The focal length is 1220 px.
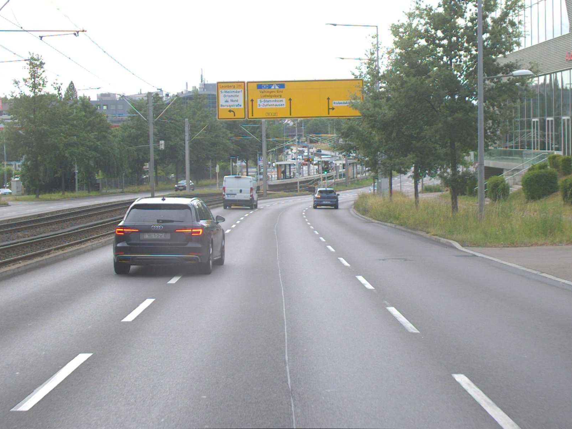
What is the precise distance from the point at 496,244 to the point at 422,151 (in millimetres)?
22188

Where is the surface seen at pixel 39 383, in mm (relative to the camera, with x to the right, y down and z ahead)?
(-1961, 1336, 9734)

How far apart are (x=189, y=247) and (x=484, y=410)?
12727 mm

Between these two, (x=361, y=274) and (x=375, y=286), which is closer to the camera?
(x=375, y=286)

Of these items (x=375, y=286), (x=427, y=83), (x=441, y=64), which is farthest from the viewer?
(x=441, y=64)

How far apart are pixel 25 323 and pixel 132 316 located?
1.38 metres

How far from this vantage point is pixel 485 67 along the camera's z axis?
138ft

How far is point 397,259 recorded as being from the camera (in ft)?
89.7

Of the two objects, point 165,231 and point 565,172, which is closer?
point 165,231

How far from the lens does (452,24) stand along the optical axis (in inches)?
1646

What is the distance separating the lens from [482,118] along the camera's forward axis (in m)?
41.6

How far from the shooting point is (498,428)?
26.4ft

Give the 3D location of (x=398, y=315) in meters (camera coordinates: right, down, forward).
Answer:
(1.39, 1.24, 15.08)

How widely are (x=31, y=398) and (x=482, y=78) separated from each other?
1319 inches

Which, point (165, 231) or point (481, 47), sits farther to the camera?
point (481, 47)

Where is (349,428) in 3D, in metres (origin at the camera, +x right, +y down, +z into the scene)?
(0.42, 1.38, 7.96)

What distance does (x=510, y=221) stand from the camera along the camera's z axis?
3344 cm

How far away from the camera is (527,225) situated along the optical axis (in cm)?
3319

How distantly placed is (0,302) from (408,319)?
573cm

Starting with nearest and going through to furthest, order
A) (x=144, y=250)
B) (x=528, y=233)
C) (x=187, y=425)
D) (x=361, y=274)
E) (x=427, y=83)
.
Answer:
1. (x=187, y=425)
2. (x=144, y=250)
3. (x=361, y=274)
4. (x=528, y=233)
5. (x=427, y=83)

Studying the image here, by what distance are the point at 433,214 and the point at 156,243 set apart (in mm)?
26182

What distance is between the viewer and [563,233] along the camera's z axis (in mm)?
31121

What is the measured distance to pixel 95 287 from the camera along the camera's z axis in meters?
19.0
